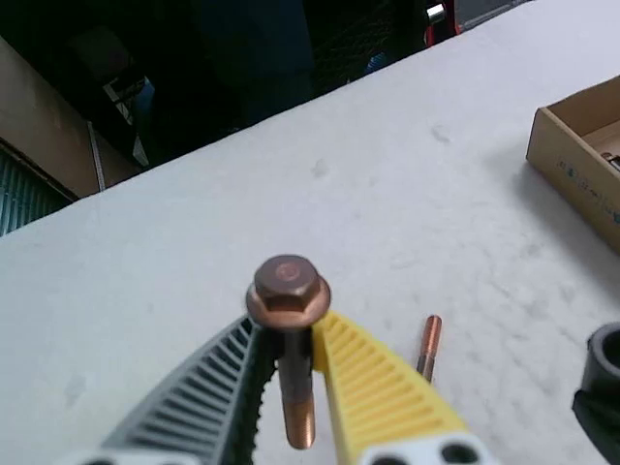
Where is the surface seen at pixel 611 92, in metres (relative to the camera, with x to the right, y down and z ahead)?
(0.224, -0.106, 0.325)

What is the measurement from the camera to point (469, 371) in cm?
27.0

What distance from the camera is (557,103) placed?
0.316 m

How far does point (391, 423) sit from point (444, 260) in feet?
0.822

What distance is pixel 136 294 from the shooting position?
14.69 inches

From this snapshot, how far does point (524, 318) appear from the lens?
28.2 cm

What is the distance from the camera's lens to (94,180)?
1429 millimetres

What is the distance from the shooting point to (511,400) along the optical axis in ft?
0.836

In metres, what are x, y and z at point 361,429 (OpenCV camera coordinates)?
(0.010, 0.037, 0.084)

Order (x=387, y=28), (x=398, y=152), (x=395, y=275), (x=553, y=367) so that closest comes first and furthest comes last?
1. (x=553, y=367)
2. (x=395, y=275)
3. (x=398, y=152)
4. (x=387, y=28)

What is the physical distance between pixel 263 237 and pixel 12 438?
0.238 meters

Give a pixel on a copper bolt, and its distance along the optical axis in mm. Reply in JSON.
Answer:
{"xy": [289, 340], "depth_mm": 115}

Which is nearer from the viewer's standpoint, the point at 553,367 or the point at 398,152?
the point at 553,367

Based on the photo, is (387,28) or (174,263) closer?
(174,263)

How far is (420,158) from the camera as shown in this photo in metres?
0.388

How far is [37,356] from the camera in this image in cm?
35.8

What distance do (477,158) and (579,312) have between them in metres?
0.152

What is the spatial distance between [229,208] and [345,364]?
1.060ft
